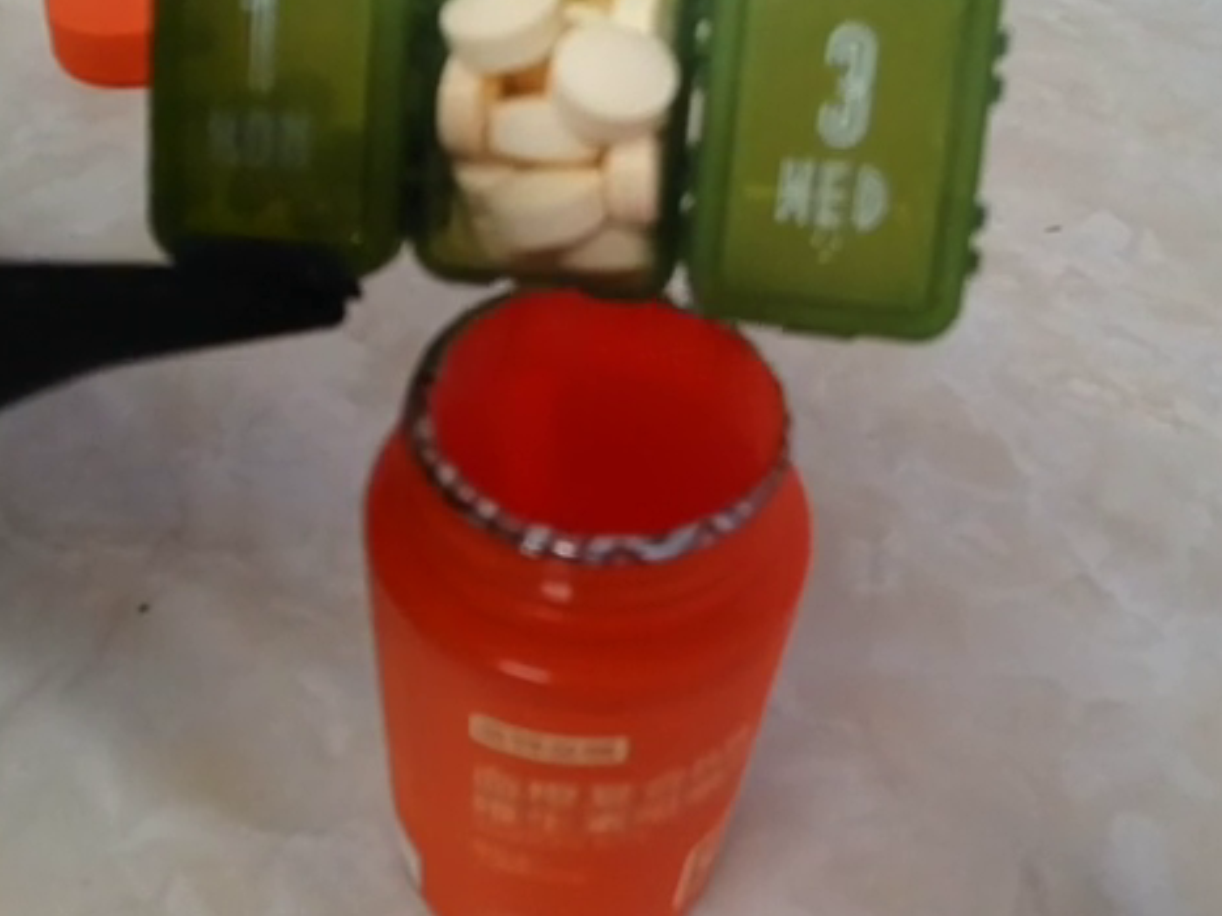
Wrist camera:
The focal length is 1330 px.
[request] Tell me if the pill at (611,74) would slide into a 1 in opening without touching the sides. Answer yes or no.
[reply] Yes
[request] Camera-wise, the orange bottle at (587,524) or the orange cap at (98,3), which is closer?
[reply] The orange bottle.
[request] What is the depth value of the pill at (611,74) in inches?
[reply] I'd say 5.0 in.
